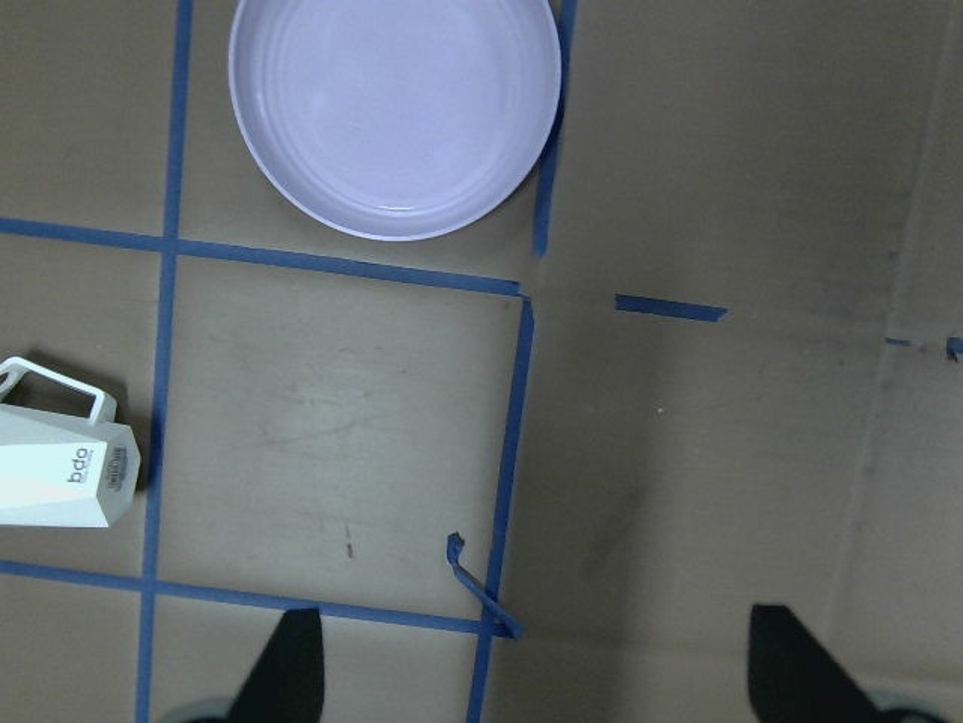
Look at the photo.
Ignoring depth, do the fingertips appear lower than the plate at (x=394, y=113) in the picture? yes
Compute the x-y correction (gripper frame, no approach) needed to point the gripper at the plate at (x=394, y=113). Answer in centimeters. left: 7.0 cm; up: 18.5 cm
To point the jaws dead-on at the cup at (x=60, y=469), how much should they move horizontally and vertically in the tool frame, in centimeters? left: 26.7 cm; down: 3.2 cm
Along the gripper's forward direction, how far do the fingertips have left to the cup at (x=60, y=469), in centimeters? 25.4 cm
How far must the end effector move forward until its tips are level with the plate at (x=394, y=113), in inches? 11.9 in
